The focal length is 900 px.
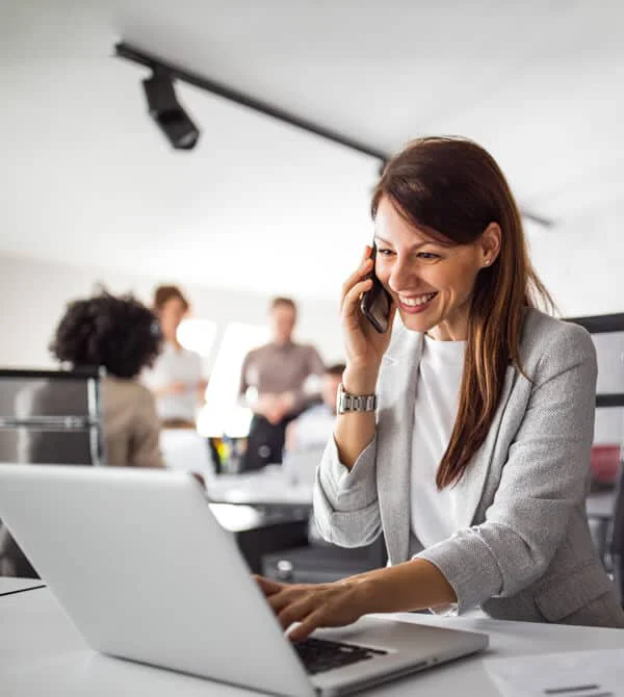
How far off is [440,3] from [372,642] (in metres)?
3.94

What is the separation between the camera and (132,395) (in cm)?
297

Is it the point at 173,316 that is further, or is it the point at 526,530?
the point at 173,316

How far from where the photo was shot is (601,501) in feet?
9.39

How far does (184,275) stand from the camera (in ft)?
34.7

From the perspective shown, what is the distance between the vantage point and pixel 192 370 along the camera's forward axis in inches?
221

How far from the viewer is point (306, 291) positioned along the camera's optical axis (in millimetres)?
12031

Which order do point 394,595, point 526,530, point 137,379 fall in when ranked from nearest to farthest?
point 394,595 < point 526,530 < point 137,379

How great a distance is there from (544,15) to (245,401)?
3.18m

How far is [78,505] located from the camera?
0.76 metres

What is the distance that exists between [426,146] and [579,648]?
719 millimetres

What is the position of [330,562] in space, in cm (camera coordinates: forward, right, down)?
(281, 6, 67)

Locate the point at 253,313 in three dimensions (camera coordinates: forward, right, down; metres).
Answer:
(11.80, -0.77, -0.46)

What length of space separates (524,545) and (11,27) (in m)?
4.31

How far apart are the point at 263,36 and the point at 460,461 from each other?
12.9ft

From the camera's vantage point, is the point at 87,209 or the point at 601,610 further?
the point at 87,209

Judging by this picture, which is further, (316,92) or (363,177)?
(363,177)

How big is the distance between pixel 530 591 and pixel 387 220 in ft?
1.81

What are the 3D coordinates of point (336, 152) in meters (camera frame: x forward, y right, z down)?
(7.05, 0.19, -1.54)

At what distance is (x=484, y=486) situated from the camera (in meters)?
1.24

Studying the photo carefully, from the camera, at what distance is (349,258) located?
10500mm

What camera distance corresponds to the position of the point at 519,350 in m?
1.29

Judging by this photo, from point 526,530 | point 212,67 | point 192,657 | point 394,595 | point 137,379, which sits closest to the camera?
point 192,657
